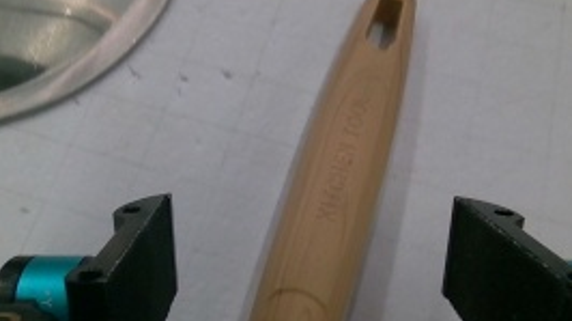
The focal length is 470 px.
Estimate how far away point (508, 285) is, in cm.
7.9
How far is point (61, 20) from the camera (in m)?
0.16
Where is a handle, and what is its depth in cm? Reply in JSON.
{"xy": [308, 278], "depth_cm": 11.2}
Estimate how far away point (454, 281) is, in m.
0.10
